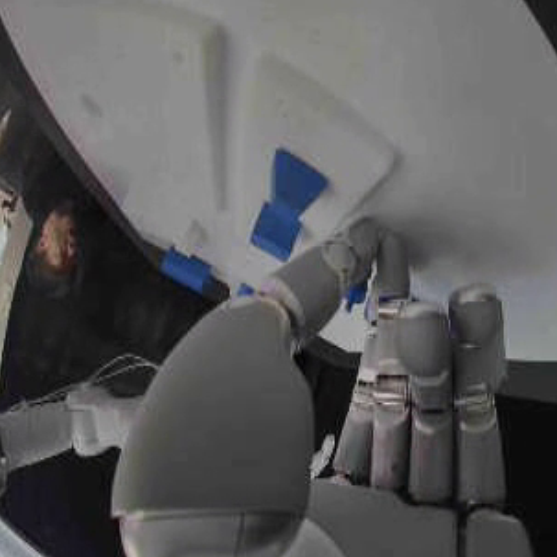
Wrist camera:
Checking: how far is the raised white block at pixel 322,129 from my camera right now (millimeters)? Roughly 76 mm.
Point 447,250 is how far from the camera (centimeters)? About 9.5 cm from the camera.
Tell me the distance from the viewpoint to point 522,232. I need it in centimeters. 6.2 cm from the camera.
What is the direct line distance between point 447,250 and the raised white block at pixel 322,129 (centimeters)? Somewhere around 6.9 cm.
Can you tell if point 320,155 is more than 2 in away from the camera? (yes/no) Yes.
